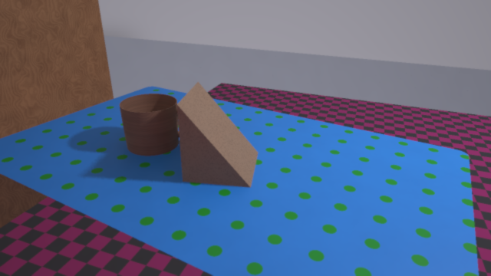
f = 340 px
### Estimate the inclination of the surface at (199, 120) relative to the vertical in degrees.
40°

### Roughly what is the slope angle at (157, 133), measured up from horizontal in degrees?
88°

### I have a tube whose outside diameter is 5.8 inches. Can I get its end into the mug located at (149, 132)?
No

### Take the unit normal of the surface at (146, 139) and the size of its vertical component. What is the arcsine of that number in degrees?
2°

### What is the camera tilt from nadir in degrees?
64°

